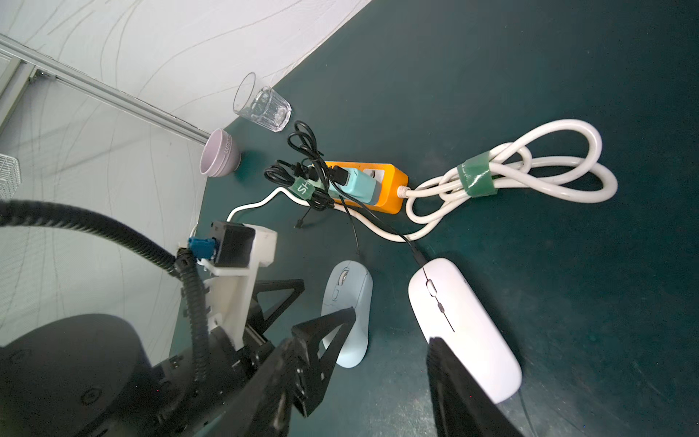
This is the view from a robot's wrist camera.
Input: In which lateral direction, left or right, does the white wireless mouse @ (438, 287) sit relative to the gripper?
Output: right
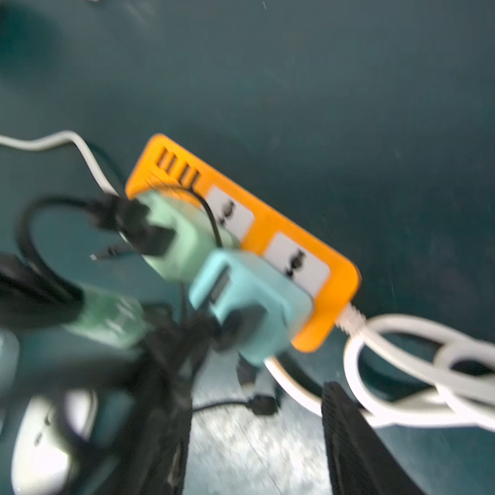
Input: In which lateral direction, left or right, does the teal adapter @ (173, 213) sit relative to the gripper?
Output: left
